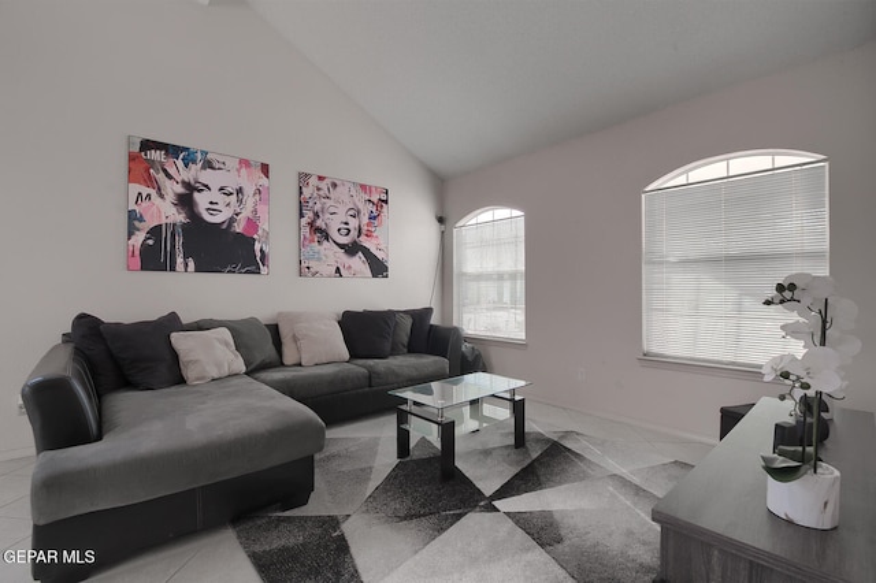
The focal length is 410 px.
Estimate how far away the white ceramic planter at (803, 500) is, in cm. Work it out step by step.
Endpoints: (765, 496), (840, 496)
Physical size ≈ 17.2 cm
Apparent size = 840 − 765 = 75 px
Distance from the camera = focal length × physical size ÷ apparent size = 410 × 17.2 ÷ 75 = 94.0 cm
